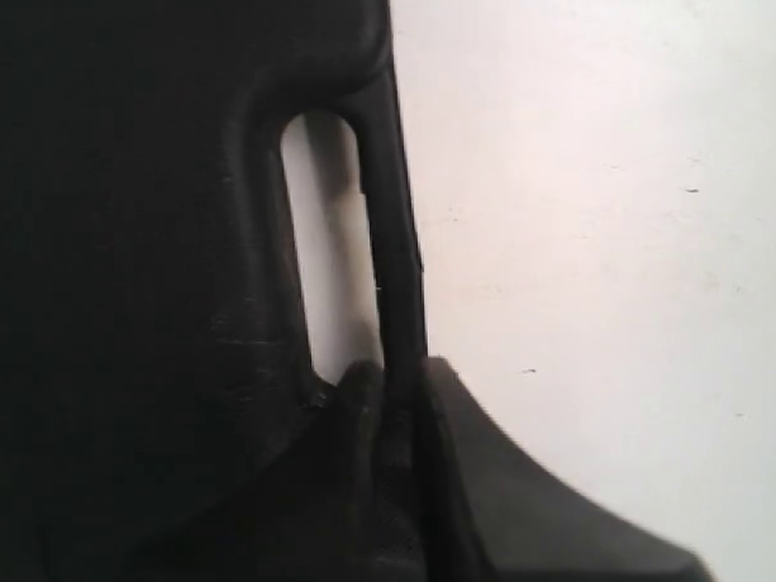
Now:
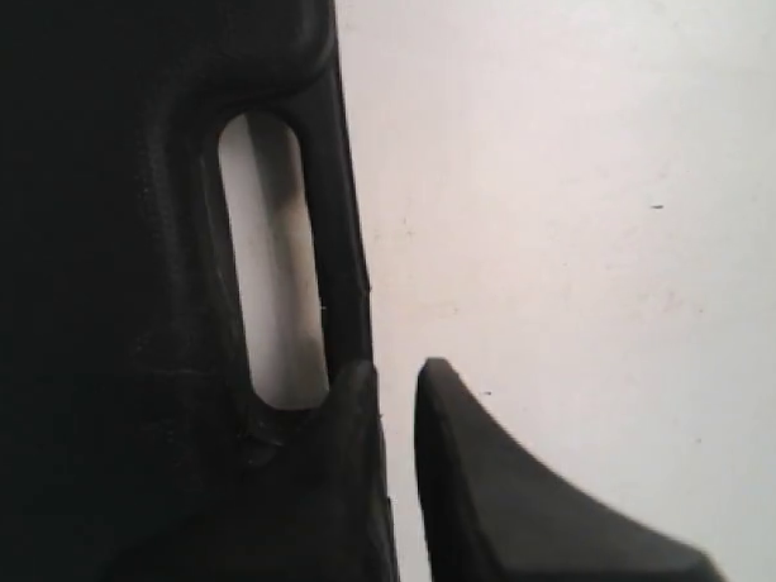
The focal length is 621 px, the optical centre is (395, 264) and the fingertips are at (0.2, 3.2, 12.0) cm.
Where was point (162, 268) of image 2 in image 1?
[239, 250]
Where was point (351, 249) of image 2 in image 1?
[406, 235]
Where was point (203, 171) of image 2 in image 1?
[272, 164]
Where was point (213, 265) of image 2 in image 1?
[281, 249]
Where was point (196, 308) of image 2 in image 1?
[270, 284]
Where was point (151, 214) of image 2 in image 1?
[229, 202]
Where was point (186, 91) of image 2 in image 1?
[261, 91]
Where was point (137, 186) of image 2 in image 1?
[216, 176]
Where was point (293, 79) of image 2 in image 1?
[354, 79]
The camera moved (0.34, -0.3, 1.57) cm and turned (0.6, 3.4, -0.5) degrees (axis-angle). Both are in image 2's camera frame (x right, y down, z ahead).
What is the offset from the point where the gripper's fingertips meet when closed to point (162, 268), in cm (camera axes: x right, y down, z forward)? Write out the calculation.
Match in image 1: (239, 250)
Lens distortion: small
With the camera's turn undone = (239, 250) rotated by (-0.6, -3.4, 0.5) degrees = (199, 255)
Shift in x = 199 − 162 = 37 px
Pixels from centre = 199 − 395 = -196 px
Depth = (focal length × move right − pixels from centre × move ahead) / shift = (621 × 0.34 − (-196) × 1.57) / 37 = (211.14 − (-307.72)) / 37 = 518.86 / 37 = 14.0 cm
Right of the camera = (x − centre x) × depth / focal length = (162 − 395) × 14.0 / 621 = -5.3 cm
Down from the camera = (y − centre y) × depth / focal length = (268 − 264) × 14.0 / 621 = 0.1 cm
Offset = (right, down, depth) − fingertips = (-5.3, 0.1, 14.0) − (0.2, 3.2, 12.0) = (-5.5, -3.1, 2.0) cm
Would the fingertips close on that exact spot? no
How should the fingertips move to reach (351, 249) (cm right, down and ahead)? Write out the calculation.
Match in image 1: (406, 235)
Lens distortion: small
With the camera's turn undone = (406, 235) rotated by (-0.6, -3.4, 0.5) degrees = (369, 241)
Shift in x = 369 − 351 = 18 px
Pixels from centre = 369 − 395 = -26 px
Depth = (focal length × move right − pixels from centre × move ahead) / shift = (621 × 0.34 − (-26) × 1.57) / 18 = (211.14 − (-40.82)) / 18 = 251.96 / 18 = 14.0 cm
Right of the camera = (x − centre x) × depth / focal length = (351 − 395) × 14.0 / 621 = -1.0 cm
Down from the camera = (y − centre y) × depth / focal length = (249 − 264) × 14.0 / 621 = -0.3 cm
Offset = (right, down, depth) − fingertips = (-1.0, -0.3, 14.0) − (0.2, 3.2, 12.0) = (-1.2, -3.5, 2.0) cm
Would the fingertips close on that exact spot? no
